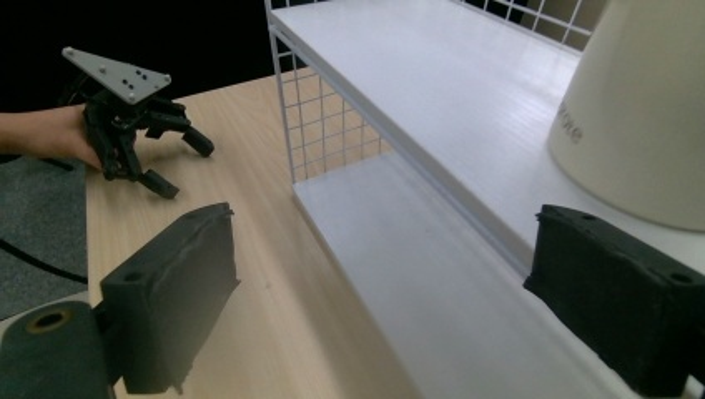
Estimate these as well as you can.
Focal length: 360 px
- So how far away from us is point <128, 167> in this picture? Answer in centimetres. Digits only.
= 39.2
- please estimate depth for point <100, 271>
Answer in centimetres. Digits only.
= 35.4
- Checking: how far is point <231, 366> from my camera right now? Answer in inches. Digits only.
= 11.3
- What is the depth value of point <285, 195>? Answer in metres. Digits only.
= 0.429
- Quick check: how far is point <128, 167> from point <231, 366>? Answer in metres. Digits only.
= 0.247
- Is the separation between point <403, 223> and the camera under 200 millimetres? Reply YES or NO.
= NO
